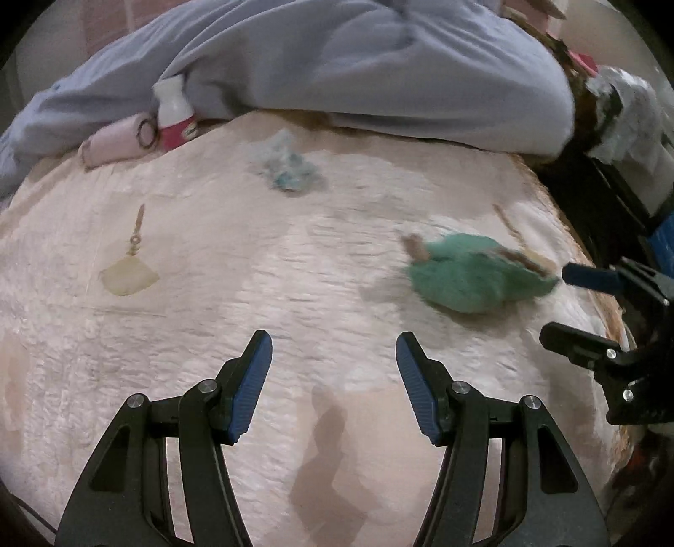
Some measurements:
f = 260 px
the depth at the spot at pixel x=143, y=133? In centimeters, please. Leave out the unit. 23.8
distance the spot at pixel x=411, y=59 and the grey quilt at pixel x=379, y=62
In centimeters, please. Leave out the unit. 3.1
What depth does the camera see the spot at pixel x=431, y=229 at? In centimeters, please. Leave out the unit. 21.7
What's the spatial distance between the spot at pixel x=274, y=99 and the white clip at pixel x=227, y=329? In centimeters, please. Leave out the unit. no white clip in view
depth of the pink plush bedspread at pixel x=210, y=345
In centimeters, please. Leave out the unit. 15.8
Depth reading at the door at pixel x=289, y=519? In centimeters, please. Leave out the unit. not in frame
